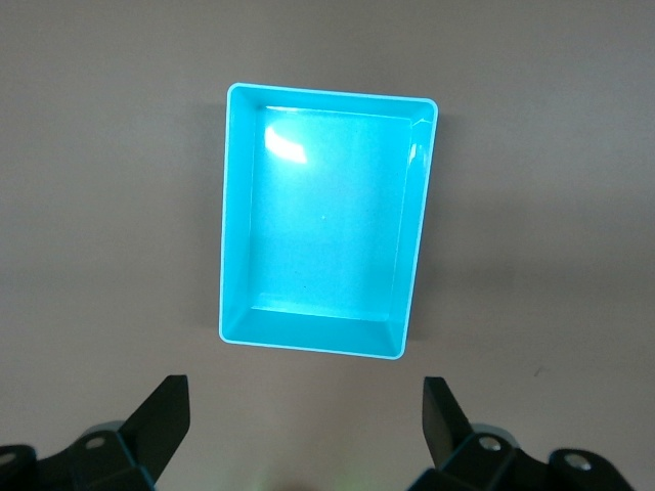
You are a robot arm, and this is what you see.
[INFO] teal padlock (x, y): Not in view
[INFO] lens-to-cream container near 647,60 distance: Not visible
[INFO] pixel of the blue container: 322,219
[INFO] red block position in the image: Red block not visible
